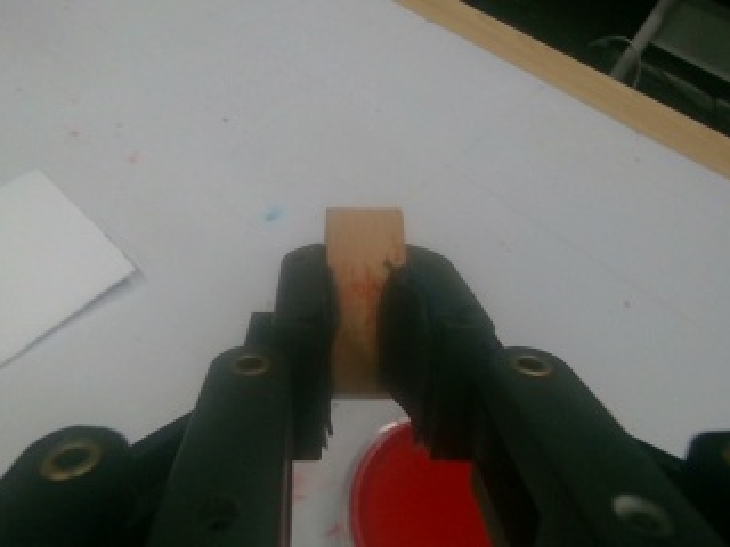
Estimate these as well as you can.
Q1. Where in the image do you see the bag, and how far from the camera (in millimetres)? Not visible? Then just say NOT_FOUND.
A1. NOT_FOUND

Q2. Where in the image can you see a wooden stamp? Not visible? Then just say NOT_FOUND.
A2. (363,258)

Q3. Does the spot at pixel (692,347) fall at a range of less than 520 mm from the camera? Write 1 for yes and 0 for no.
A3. 1

